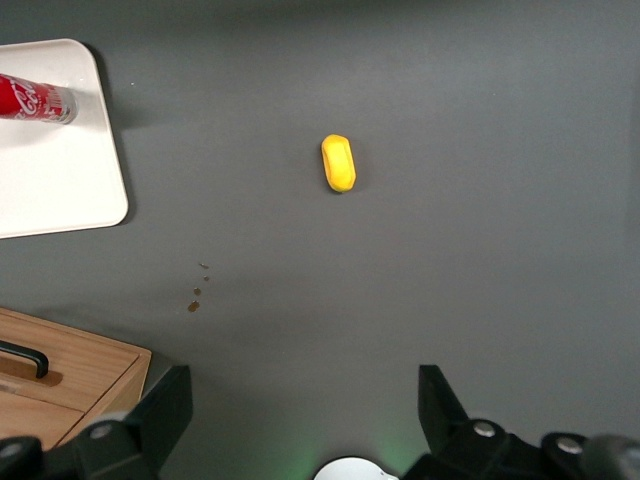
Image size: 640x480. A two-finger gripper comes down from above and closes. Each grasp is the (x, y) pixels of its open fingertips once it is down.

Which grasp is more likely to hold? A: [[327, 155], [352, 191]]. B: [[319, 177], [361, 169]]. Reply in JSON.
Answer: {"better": "B", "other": "finger_hits_object"}

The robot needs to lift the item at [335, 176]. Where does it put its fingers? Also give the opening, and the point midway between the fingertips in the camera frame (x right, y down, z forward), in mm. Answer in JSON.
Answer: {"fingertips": [[318, 167], [358, 159]], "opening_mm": 60, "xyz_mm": [20, -114, 570]}

